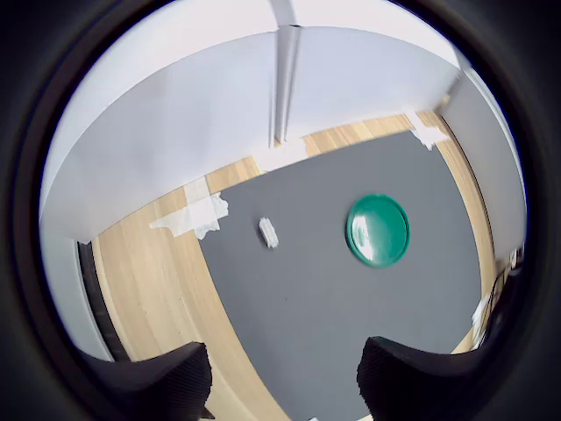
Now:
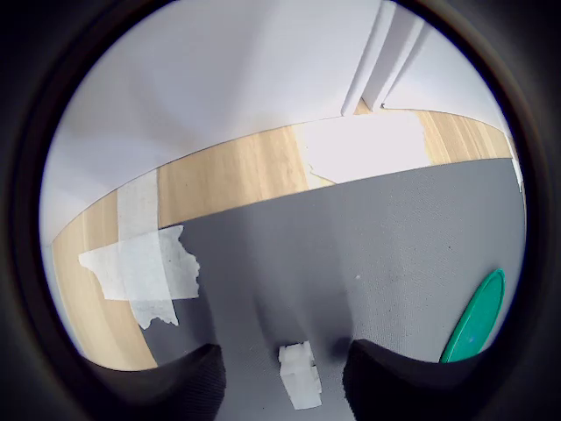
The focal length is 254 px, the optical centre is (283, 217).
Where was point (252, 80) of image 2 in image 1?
[241, 143]
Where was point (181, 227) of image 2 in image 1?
[219, 192]
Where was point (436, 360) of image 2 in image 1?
[344, 240]
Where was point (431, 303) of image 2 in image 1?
[319, 206]
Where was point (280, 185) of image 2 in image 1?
[251, 175]
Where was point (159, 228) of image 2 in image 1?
[210, 194]
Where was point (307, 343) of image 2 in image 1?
[268, 223]
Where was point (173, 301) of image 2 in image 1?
[218, 219]
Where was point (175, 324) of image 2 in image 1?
[218, 229]
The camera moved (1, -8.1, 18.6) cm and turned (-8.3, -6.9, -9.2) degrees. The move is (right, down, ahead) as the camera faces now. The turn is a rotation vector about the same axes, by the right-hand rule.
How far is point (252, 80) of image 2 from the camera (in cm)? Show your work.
Match in image 1: (241, 143)
Lens distortion: too large to triangulate
Depth ≈ 6.0 cm
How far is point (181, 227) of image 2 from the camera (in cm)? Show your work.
Match in image 1: (219, 192)
Lens distortion: too large to triangulate
Depth ≈ 9.3 cm
